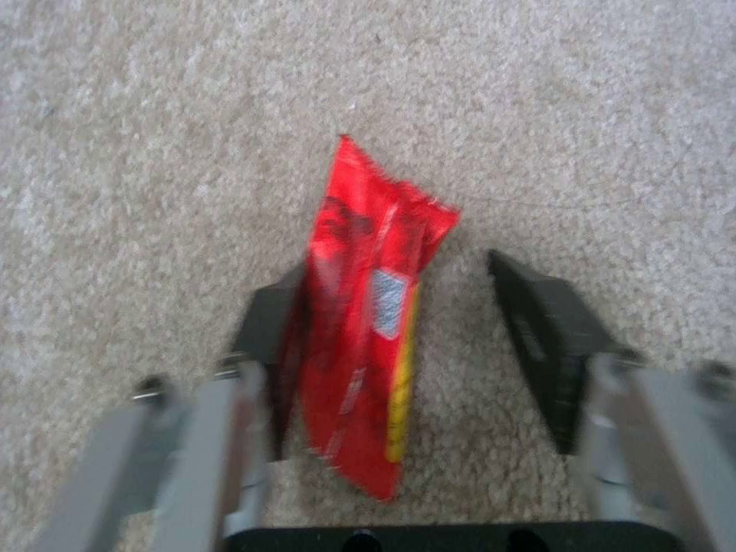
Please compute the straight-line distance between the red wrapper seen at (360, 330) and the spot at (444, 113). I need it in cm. 6.8 cm
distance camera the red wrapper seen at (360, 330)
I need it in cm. 10.5 cm
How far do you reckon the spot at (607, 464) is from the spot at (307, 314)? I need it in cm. 7.7 cm
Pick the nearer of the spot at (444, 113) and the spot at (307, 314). the spot at (307, 314)
